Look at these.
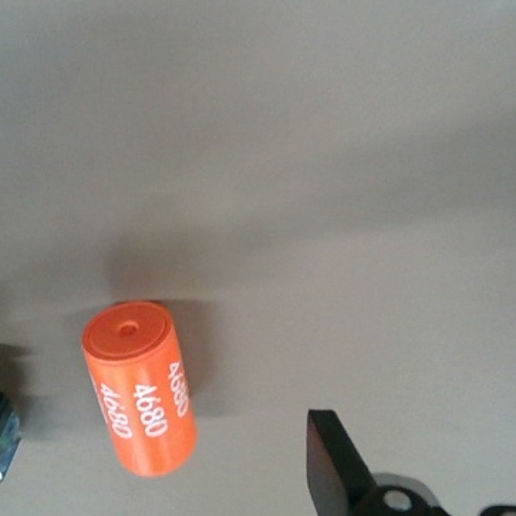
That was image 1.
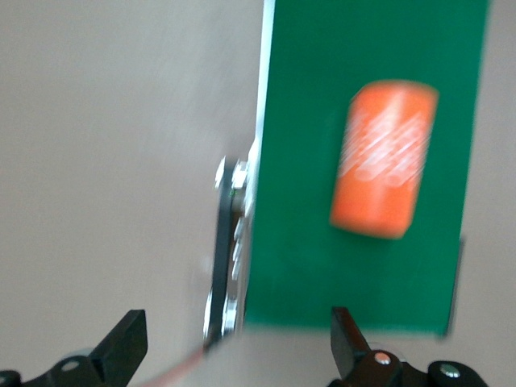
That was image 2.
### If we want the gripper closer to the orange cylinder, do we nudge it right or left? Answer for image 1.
Left.

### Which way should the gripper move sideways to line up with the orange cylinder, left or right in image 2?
Right.

